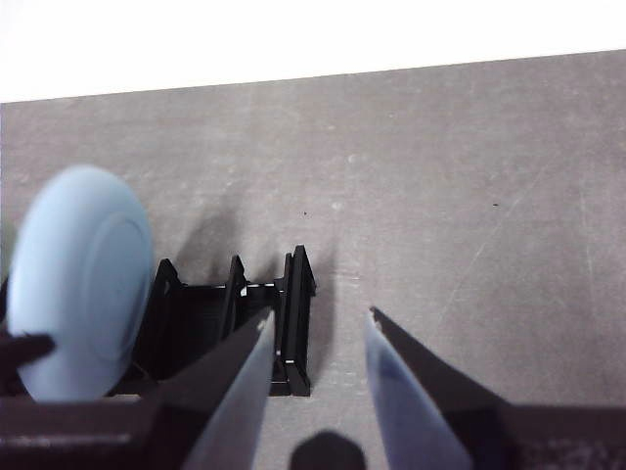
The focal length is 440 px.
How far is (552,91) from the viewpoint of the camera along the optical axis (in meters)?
0.615

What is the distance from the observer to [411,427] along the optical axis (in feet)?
0.299

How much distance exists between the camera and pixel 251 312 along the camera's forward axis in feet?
1.525

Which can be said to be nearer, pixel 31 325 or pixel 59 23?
pixel 31 325

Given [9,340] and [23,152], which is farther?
[23,152]

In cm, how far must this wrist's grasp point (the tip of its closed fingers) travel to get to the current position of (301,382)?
28.5

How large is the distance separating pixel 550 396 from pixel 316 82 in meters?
0.544

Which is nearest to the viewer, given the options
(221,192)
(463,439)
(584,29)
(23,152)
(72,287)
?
(463,439)

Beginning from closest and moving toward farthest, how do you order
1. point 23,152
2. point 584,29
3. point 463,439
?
point 463,439 → point 584,29 → point 23,152

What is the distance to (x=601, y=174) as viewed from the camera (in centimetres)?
51.8

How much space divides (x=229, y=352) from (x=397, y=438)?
4.3cm

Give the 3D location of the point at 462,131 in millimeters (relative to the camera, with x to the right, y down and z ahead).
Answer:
(190, -137, 595)

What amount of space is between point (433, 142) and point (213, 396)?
55.8 cm

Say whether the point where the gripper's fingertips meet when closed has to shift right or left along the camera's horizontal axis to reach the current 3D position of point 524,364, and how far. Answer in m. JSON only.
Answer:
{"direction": "right", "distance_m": 0.184}

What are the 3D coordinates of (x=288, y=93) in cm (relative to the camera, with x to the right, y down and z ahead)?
(-5.2, -22.3, 70.2)

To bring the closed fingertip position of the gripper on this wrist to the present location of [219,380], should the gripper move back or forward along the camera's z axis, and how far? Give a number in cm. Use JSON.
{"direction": "back", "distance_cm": 3.7}

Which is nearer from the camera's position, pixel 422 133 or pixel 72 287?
pixel 72 287

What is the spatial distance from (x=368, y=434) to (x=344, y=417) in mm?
25

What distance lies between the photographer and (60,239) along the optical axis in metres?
0.292

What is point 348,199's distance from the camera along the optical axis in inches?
21.77

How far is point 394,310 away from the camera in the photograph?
1.488 ft

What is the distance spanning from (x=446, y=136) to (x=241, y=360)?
55.5 cm

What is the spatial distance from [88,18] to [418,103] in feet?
1.672

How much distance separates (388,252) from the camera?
0.497 meters

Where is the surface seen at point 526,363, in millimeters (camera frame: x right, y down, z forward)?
(187, 118, 403)

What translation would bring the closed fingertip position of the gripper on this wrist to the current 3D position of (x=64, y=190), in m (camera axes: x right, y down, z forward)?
(-0.183, -0.060, 0.191)

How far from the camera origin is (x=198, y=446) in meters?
0.071
